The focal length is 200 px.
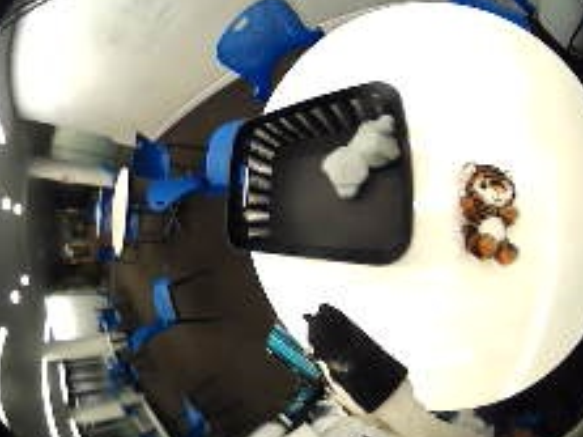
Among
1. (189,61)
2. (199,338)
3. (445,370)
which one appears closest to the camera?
(445,370)

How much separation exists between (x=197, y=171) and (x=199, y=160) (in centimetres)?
13.5

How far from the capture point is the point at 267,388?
59.04 inches

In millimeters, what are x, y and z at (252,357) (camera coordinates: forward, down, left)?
(1619, 1312, 386)

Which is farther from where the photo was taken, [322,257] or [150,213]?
[150,213]

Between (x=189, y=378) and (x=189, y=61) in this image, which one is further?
(x=189, y=378)

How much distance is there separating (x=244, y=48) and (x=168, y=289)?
188.5 centimetres

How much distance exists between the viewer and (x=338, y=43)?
1.483ft

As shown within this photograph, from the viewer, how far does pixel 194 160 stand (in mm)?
2344

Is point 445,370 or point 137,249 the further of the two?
point 137,249

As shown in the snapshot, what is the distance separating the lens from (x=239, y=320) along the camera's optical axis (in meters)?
1.74

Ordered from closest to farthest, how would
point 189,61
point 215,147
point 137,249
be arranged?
point 215,147 → point 189,61 → point 137,249

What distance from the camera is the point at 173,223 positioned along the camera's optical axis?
2544 millimetres

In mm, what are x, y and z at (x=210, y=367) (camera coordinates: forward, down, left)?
(1938, 1802, 1006)

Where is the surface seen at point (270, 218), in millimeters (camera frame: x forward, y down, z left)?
(529, 0, 56)

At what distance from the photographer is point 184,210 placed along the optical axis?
2.44 m

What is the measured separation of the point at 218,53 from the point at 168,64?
168.1 cm

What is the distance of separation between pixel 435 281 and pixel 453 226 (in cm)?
11.0

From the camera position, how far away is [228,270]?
73.48 inches

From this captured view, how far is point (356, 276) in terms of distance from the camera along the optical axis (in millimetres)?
398

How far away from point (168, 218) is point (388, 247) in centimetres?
301.3

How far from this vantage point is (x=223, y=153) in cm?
121.3

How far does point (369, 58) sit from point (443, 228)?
0.46 meters
